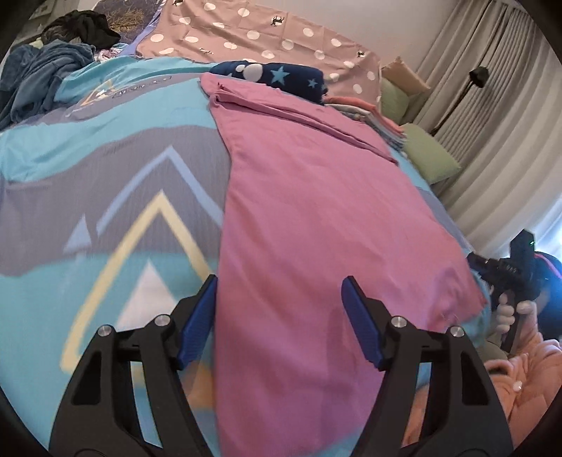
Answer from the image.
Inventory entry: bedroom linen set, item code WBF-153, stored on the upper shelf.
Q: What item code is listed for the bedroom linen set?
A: The listed item code is WBF-153.
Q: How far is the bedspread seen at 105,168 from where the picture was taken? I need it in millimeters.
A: 152
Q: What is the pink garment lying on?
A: It is spread out on a bed with a patterned cover.
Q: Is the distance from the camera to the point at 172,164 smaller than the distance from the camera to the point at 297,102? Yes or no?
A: Yes
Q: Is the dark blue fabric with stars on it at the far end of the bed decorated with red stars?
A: No, the stars on the dark blue fabric are light blue, not red.
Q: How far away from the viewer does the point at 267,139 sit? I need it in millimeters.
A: 232
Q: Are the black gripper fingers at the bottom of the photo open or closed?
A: The gripper is open, with a gap between its two fingers.
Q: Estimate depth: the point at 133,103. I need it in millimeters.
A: 297
